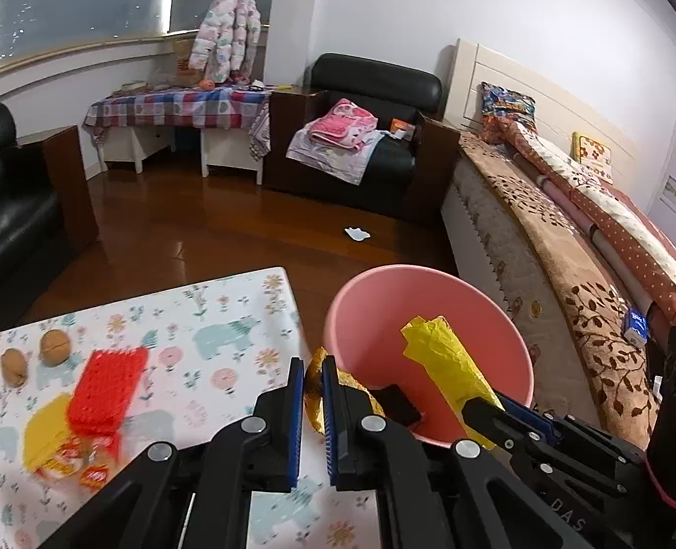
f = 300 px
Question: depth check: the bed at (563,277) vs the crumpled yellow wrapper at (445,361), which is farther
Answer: bed

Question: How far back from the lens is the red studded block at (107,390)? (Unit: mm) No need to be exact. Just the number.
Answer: 167

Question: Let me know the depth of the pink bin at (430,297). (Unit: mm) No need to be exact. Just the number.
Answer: 366

